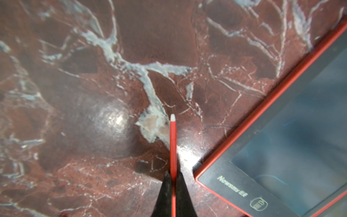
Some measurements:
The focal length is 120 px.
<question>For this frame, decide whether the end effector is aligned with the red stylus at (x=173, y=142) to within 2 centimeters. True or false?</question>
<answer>false</answer>
